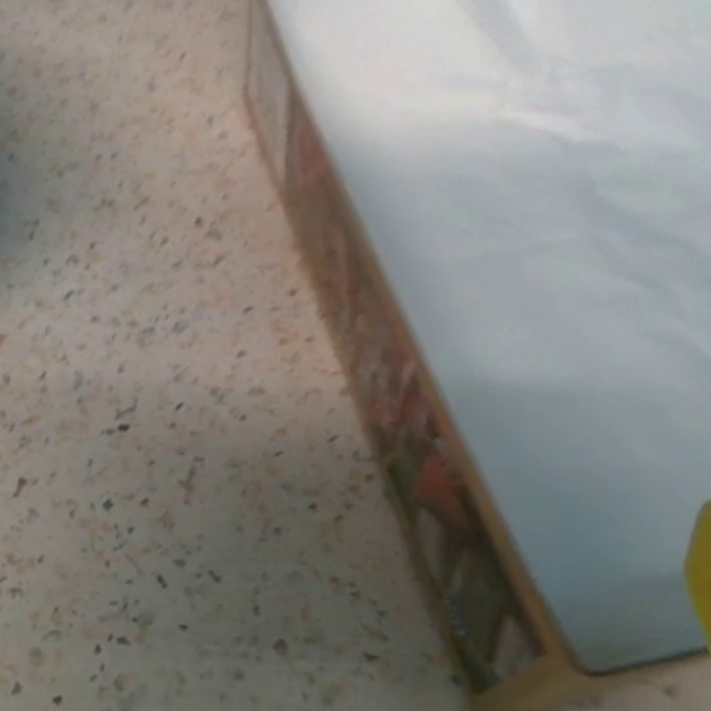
Tell the distance of the fingers tips to the napkins at 610,269. Roughly is fine. Reply in plain English. -> Roughly 142 mm.
